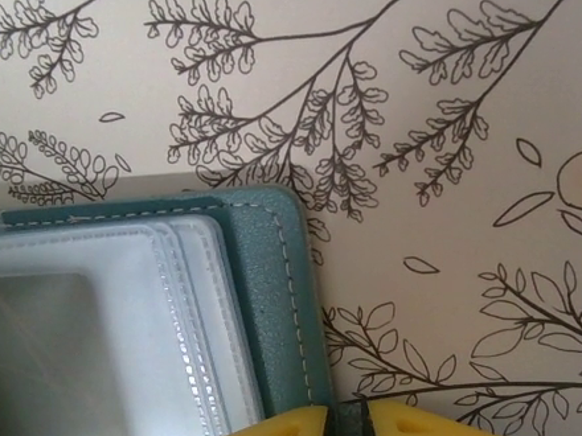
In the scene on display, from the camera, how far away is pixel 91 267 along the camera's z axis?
9.4 centimetres

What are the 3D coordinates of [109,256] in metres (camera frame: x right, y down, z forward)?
(-0.031, 0.007, 0.093)

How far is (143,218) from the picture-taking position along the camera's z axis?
9.0cm

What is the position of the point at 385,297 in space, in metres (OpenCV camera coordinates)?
(0.016, 0.013, 0.085)

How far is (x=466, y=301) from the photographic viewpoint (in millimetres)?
80

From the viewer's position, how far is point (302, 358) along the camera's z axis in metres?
0.090

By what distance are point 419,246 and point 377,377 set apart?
2.6cm

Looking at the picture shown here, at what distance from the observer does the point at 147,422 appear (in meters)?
0.102

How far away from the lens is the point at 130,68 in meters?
0.089

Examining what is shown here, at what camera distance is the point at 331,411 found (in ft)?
0.300

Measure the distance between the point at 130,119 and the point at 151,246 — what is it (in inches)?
0.87

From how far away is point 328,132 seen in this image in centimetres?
8.1

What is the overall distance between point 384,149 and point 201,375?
52mm

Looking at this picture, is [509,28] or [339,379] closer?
[509,28]

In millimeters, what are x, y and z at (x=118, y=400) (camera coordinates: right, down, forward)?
(-33, 35, 102)

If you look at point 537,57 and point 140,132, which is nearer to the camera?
point 537,57

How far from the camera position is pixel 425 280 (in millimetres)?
82

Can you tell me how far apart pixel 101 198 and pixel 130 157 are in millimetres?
11

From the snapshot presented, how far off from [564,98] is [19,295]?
99 millimetres

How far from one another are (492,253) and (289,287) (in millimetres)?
33
